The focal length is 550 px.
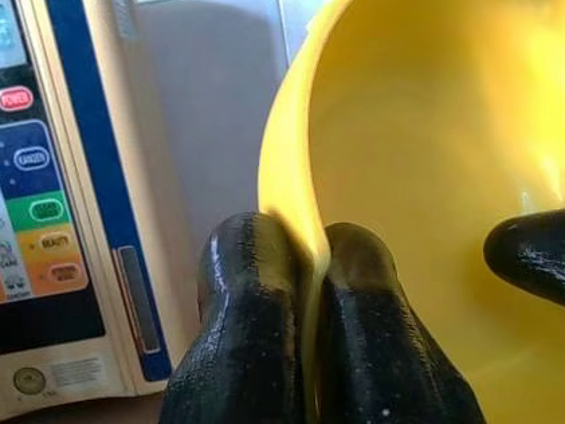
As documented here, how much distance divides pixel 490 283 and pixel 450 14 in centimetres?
7.9

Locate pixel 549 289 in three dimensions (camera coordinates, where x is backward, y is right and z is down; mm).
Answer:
(-143, 70, 20)

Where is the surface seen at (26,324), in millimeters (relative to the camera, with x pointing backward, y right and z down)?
(-321, -157, 69)

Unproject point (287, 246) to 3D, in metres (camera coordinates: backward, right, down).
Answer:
(-0.089, 0.001, 0.006)

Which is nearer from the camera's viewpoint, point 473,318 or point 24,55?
point 473,318

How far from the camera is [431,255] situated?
161mm

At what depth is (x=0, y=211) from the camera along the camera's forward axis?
0.306 meters

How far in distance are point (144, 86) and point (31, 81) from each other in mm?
71

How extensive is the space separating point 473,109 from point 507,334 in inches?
2.73

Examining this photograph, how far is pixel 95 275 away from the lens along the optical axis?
32.0 cm

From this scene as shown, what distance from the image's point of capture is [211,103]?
473mm

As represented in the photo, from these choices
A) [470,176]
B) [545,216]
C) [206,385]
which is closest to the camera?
[206,385]

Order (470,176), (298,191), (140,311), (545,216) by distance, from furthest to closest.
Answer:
(140,311), (470,176), (545,216), (298,191)

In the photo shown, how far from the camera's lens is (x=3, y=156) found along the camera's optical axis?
30.0 cm

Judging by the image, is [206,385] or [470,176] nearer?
[206,385]

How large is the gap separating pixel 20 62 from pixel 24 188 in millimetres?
70

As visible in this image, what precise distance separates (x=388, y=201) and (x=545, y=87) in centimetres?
6.3

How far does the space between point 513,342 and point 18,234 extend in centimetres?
27.1

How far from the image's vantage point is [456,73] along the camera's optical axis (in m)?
0.166

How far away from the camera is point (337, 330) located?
71 millimetres

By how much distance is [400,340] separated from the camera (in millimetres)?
66

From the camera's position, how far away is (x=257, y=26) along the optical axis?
1.518ft

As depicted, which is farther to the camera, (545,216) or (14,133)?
(14,133)
